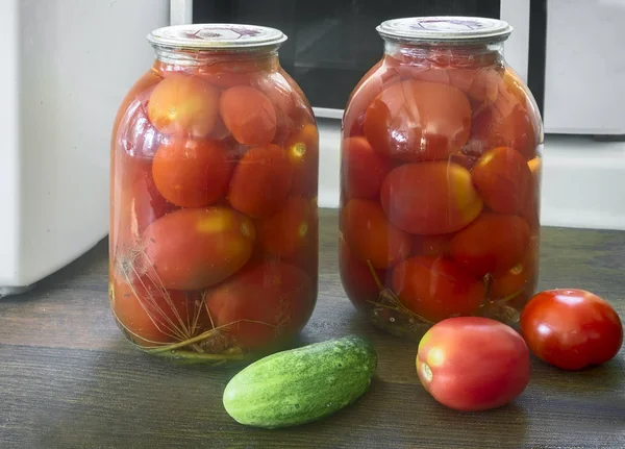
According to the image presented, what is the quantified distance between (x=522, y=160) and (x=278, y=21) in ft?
1.56

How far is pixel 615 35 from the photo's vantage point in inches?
42.2

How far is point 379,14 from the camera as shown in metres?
1.08

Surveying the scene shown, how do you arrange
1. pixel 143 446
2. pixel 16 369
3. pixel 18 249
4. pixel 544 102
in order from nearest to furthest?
pixel 143 446
pixel 16 369
pixel 18 249
pixel 544 102

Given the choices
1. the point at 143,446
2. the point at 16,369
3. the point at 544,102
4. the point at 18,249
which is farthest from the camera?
the point at 544,102

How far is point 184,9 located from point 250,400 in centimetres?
63

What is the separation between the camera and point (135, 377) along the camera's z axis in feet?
2.39

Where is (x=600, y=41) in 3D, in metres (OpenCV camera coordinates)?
(0.35, -0.22, 1.07)

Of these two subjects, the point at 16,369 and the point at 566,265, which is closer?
the point at 16,369

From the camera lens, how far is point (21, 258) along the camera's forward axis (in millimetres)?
872

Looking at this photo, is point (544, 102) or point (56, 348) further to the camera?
point (544, 102)

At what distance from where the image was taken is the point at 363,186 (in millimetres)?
771

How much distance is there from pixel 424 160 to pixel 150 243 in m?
0.23

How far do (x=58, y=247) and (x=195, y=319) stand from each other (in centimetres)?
28

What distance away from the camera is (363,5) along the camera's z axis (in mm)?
1084

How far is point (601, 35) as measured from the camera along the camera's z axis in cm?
107

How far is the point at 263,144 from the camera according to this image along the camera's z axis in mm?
688

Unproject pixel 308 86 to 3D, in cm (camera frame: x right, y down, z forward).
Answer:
(0, -17, 113)

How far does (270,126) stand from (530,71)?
508mm

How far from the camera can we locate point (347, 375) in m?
0.67

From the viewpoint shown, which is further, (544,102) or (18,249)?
(544,102)

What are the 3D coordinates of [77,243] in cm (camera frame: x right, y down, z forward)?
(-25, 2, 97)

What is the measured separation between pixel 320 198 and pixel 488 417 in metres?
0.55
